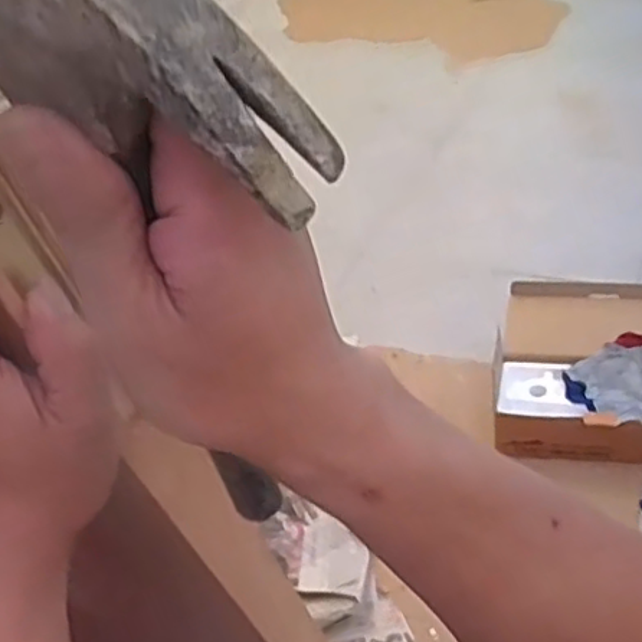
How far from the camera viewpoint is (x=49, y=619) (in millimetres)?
326

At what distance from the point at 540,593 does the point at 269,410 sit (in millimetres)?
133

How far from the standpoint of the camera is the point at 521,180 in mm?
2102

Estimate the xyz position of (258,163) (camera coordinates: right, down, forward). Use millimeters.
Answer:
(-13, -35, 192)

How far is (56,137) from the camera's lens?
21.0 centimetres

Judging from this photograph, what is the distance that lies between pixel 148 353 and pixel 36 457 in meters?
0.121

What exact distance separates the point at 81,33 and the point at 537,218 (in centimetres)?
178.1

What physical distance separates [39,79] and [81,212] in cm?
3.1

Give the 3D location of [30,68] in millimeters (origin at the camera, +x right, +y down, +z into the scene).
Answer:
(-64, -56, 204)

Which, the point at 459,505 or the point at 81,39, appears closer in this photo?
the point at 81,39

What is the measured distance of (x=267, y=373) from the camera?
232 mm

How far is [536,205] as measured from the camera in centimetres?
194.5

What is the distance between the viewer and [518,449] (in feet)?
4.151

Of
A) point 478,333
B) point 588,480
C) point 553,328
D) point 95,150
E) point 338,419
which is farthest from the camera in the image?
point 478,333

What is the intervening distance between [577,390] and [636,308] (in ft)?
0.635

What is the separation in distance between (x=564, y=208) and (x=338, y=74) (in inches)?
36.56

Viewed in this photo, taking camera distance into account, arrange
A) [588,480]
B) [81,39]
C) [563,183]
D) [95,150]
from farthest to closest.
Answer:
[563,183], [588,480], [95,150], [81,39]

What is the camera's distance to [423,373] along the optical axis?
143.1 centimetres

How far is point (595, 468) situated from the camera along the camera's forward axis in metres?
1.200

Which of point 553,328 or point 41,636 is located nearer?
point 41,636

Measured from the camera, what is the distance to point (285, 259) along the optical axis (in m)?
0.230

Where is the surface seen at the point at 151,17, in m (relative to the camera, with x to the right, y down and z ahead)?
(-0.034, -0.062, 0.184)

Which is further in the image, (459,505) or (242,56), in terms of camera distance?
(459,505)
